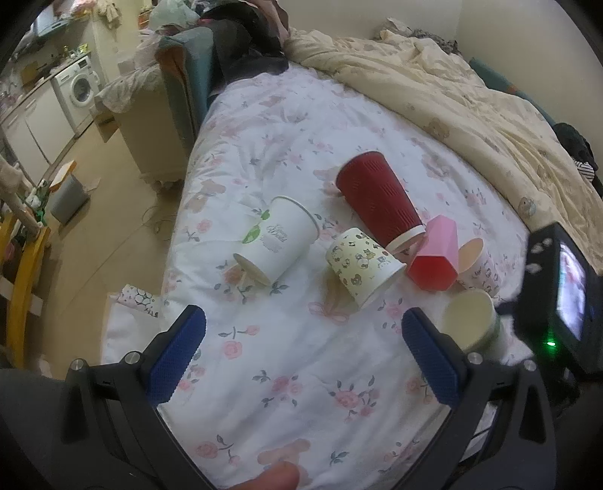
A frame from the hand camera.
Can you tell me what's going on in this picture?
A gripper is held over a bed with a floral sheet where several paper cups are scattered, with a cluttered room and kitchen area in the background.

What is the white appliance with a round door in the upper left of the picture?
A washing machine

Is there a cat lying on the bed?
No, there is no cat on the bed.

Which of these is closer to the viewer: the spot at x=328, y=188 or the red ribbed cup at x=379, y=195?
the red ribbed cup at x=379, y=195

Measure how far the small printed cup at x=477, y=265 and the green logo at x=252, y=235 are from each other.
274 mm

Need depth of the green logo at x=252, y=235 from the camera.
232 mm

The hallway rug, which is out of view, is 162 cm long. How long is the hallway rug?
The hallway rug is 162 cm long.

